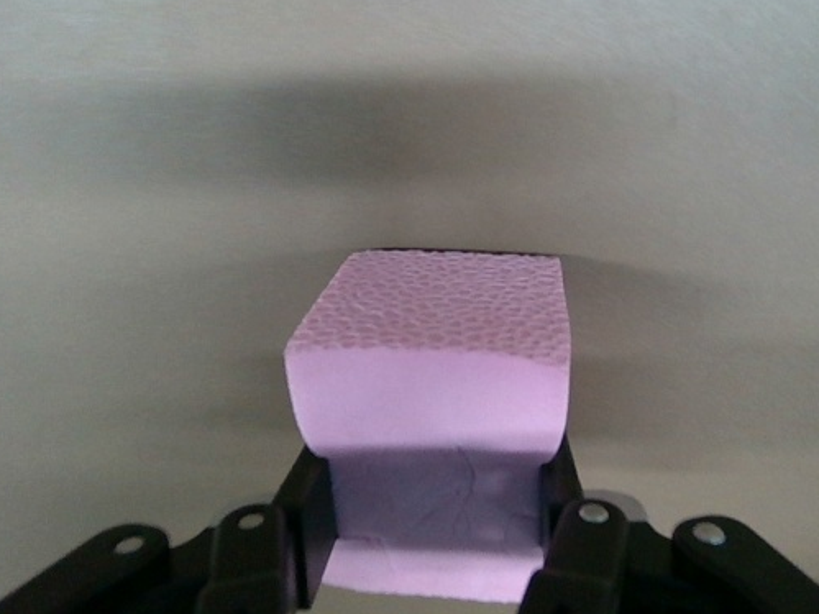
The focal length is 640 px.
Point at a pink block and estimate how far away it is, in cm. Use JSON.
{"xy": [429, 360], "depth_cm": 12.7}
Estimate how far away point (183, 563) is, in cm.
10.9
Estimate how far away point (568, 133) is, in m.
0.175
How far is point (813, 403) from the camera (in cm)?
18.9
